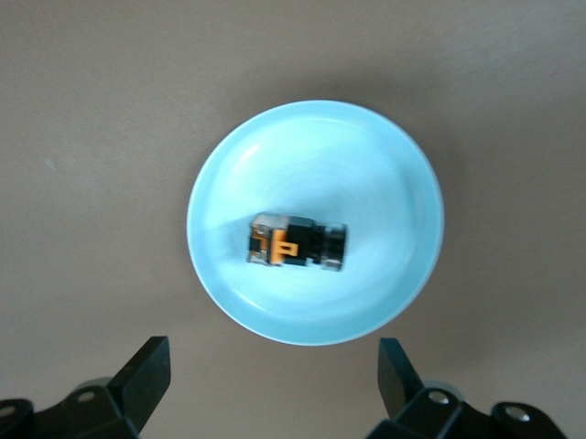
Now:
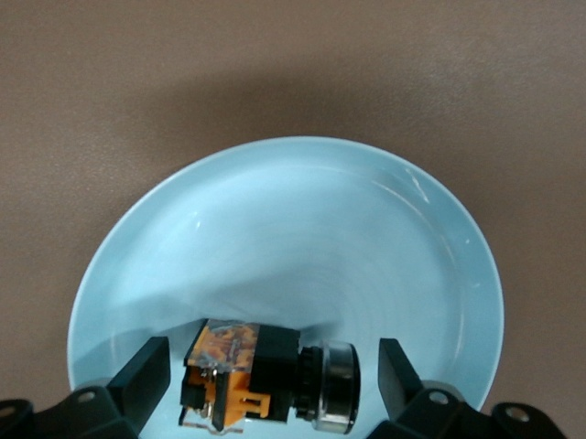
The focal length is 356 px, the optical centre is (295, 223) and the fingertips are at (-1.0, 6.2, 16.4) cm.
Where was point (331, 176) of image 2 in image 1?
[334, 125]
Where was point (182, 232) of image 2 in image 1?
[246, 160]
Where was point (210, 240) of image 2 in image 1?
[262, 165]
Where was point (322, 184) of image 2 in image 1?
[328, 130]
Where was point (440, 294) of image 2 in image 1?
[404, 200]
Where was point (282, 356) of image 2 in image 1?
[303, 225]
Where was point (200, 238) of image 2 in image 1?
[256, 163]
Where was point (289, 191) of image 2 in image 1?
[309, 134]
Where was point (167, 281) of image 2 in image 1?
[238, 189]
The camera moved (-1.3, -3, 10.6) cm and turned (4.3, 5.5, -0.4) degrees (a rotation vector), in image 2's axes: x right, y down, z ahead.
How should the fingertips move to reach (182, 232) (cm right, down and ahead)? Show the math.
In image 1: (246, 160)
Lens distortion: small
With the camera's turn undone = (246, 160) rotated by (-4.3, -5.5, 0.4) degrees = (212, 186)
Disparity in y = 186 - 232 = -46 px
Pixels from centre = 186 - 223 = -37 px
Depth = (focal length * move down - pixels from centre * move ahead) / disparity = (356 * (-3) - (-37) * 10.6) / (-46) = (-1068 - (-392.2)) / (-46) = -675.8 / (-46) = 14.7 cm
Right of the camera = (x - centre x) * depth / focal length = (182 - 295) * 14.7 / 356 = -4.7 cm
Down from the camera = (y - centre y) * depth / focal length = (232 - 223) * 14.7 / 356 = 0.4 cm
From the fingertips = (right, down, depth) - fingertips = (-4.7, 0.4, 14.7) - (-1.0, 6.2, 16.4) = (-3.7, -5.8, -1.7) cm
Between the fingers? no
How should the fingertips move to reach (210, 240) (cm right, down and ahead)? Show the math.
In image 1: (262, 165)
Lens distortion: small
With the camera's turn undone = (262, 165) rotated by (-4.3, -5.5, 0.4) degrees = (228, 191)
Disparity in y = 191 - 240 = -49 px
Pixels from centre = 191 - 223 = -32 px
Depth = (focal length * move down - pixels from centre * move ahead) / disparity = (356 * (-3) - (-32) * 10.6) / (-49) = (-1068 - (-339.2)) / (-49) = -728.8 / (-49) = 14.9 cm
Right of the camera = (x - centre x) * depth / focal length = (210 - 295) * 14.9 / 356 = -3.6 cm
Down from the camera = (y - centre y) * depth / focal length = (240 - 223) * 14.9 / 356 = 0.7 cm
From the fingertips = (right, down, depth) - fingertips = (-3.6, 0.7, 14.9) - (-1.0, 6.2, 16.4) = (-2.6, -5.5, -1.5) cm
Between the fingers? no
